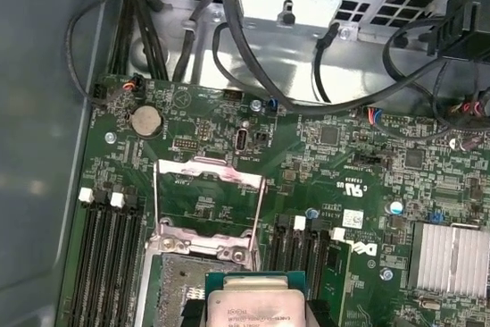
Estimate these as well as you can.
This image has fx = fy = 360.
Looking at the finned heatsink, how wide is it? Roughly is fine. ~5 centimeters
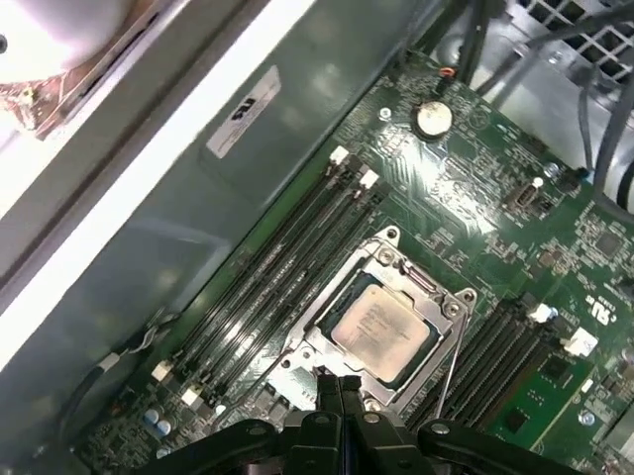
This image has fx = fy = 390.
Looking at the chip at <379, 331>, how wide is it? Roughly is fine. ~4 centimeters
